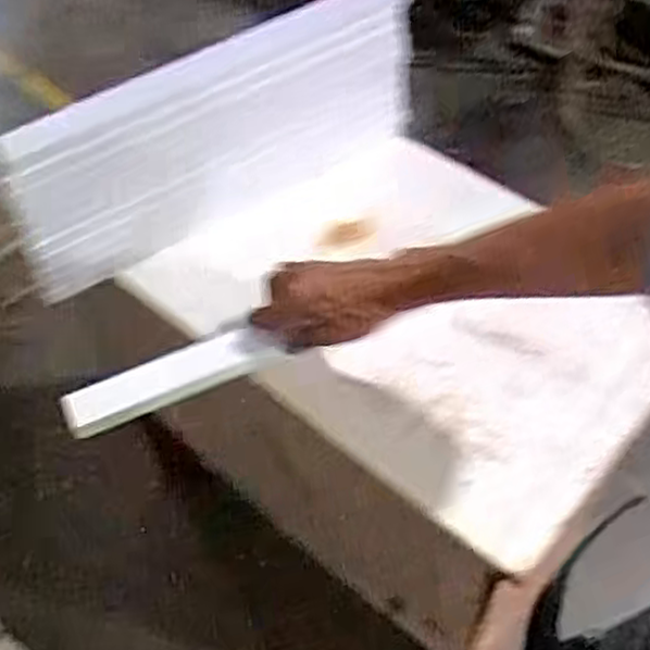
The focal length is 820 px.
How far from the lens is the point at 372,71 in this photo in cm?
90.4

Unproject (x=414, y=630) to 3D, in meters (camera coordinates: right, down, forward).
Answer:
(0.109, 0.370, 1.006)

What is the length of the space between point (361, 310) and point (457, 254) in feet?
0.317

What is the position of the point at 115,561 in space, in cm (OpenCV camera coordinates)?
(-26.3, 29.7, 104.2)

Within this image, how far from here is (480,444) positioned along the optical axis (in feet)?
2.422

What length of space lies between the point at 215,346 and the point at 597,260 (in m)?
0.341

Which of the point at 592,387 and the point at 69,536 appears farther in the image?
the point at 69,536

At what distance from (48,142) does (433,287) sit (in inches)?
14.64

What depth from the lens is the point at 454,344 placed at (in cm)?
79.2

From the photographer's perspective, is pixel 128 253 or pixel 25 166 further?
pixel 128 253

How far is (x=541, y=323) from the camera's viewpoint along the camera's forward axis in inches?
31.60

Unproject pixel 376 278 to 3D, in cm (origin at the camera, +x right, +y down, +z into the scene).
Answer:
(4.2, -3.8, 67.2)

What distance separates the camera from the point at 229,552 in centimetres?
111.6

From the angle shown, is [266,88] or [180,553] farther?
[180,553]

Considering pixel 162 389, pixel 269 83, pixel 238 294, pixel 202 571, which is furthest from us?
pixel 202 571

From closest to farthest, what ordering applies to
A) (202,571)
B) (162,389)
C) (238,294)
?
1. (162,389)
2. (238,294)
3. (202,571)

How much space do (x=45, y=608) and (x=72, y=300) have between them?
415 millimetres

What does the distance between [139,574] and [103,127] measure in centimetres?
59.0

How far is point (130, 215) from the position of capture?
83.6 centimetres

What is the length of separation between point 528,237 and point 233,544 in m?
0.678

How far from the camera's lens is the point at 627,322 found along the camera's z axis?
2.574ft

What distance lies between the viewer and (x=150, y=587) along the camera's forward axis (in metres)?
1.080

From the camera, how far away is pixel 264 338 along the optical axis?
2.437ft
